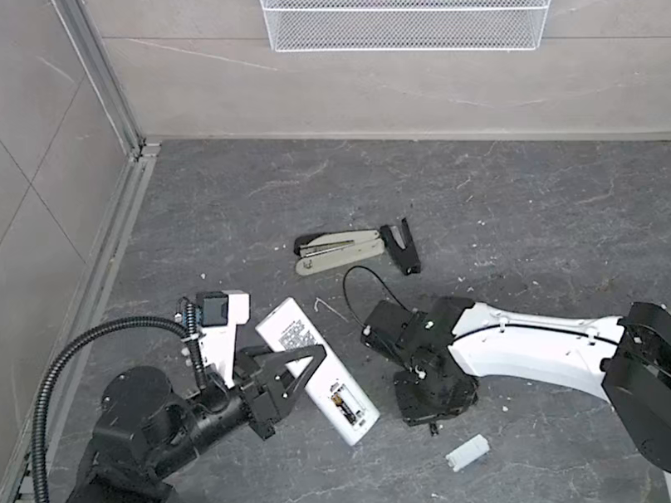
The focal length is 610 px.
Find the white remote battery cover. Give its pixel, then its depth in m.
(470, 451), 0.847 m
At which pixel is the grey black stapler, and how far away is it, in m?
(318, 251), 1.036 m
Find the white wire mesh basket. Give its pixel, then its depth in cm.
(309, 3), 89.8 cm
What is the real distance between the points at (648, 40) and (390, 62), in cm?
46.6
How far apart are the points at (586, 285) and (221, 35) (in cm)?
76.8
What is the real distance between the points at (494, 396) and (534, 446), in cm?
8.7
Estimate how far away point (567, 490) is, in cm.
81.5
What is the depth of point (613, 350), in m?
0.51
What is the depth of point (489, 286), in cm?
101.5
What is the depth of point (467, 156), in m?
1.20
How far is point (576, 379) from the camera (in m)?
0.55
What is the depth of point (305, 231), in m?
1.07
